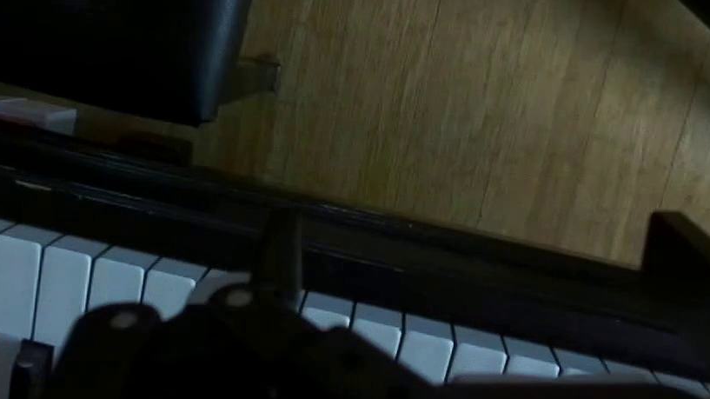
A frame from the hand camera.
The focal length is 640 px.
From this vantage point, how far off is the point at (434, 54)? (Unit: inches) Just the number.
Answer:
38.0
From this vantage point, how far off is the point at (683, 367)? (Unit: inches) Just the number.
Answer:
11.7
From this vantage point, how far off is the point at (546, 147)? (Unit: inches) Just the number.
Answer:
38.8
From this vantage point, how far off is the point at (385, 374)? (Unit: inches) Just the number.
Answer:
3.5
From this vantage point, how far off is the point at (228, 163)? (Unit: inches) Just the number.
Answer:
40.1
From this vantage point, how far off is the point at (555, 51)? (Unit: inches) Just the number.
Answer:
37.6
